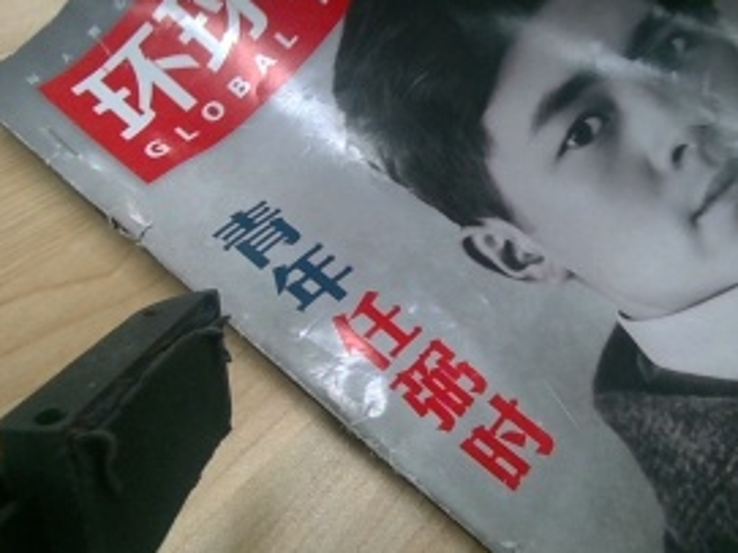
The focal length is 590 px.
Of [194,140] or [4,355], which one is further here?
[194,140]

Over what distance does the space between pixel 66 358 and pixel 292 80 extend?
0.337 feet

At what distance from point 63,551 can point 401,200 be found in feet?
0.402

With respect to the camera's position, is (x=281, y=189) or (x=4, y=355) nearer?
(x=4, y=355)

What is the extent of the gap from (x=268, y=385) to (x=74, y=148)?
0.086 m

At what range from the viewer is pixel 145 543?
6.9cm

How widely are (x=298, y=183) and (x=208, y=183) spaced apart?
0.93 inches

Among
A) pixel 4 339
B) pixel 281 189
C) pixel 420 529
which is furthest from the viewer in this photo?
pixel 281 189

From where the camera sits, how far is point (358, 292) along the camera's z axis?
0.146m

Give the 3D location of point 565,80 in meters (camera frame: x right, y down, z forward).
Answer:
(0.062, -0.062, 0.182)

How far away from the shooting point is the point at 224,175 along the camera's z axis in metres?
0.166

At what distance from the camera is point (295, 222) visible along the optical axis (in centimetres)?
15.8

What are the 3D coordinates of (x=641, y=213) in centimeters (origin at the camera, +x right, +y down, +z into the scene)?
(8.0, -1.8, 16.7)

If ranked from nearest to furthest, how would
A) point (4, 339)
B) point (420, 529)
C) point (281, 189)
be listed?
point (420, 529) < point (4, 339) < point (281, 189)

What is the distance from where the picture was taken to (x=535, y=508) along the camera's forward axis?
0.119m

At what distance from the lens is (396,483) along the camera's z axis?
0.125 meters

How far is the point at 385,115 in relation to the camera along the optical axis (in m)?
0.183

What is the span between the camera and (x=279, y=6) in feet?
0.626

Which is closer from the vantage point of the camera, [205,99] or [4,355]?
[4,355]

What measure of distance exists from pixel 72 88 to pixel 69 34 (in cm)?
2.3

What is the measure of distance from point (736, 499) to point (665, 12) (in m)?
0.142

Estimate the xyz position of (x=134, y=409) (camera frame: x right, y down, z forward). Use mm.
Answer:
(-25, 15, 67)

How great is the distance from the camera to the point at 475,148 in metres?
0.178
